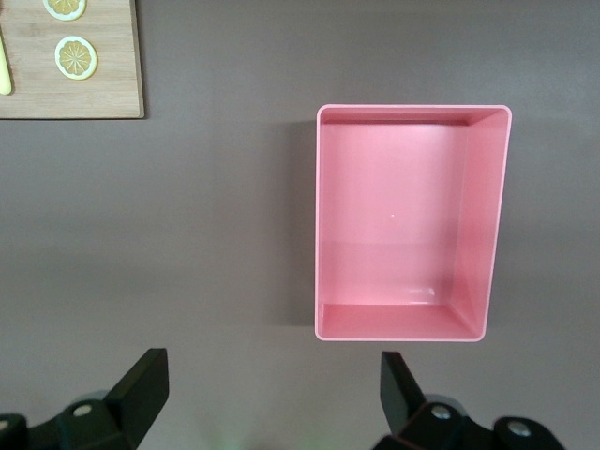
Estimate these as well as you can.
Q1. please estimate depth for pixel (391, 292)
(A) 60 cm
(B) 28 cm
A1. A

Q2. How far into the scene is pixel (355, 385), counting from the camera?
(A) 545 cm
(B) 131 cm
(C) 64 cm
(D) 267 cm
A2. C

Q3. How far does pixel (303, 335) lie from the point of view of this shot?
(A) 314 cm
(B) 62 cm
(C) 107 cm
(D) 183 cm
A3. B

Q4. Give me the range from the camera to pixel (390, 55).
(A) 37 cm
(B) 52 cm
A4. B

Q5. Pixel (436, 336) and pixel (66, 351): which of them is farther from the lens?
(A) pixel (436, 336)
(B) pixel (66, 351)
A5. B

